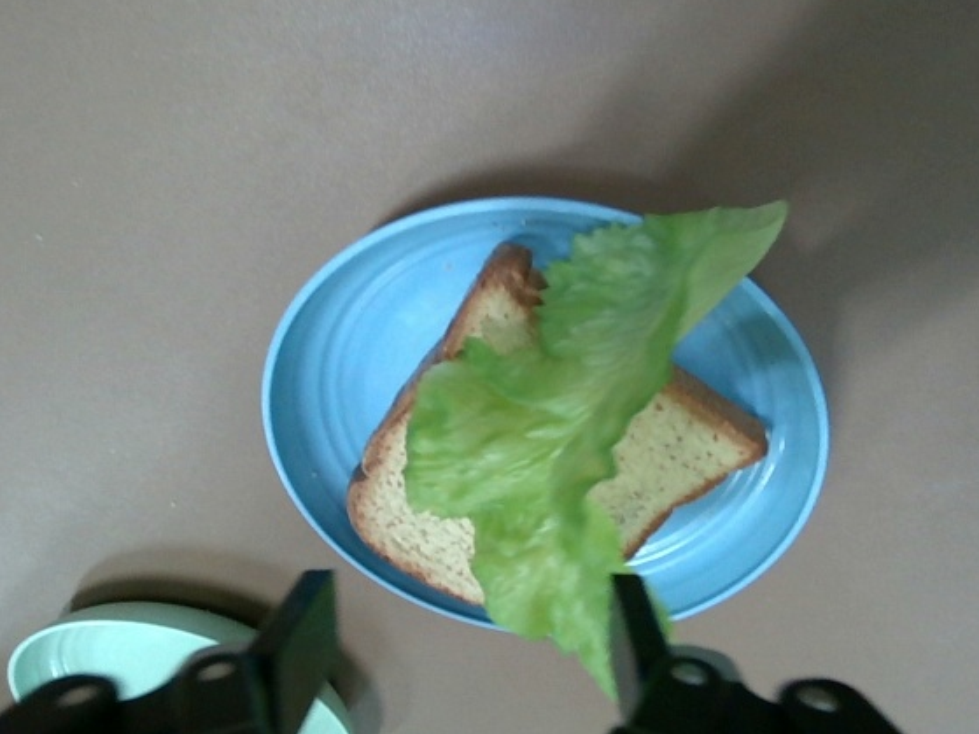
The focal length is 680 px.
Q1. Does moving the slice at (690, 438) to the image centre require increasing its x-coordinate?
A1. No

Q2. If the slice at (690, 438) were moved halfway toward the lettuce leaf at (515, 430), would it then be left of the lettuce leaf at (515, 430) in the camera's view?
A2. No

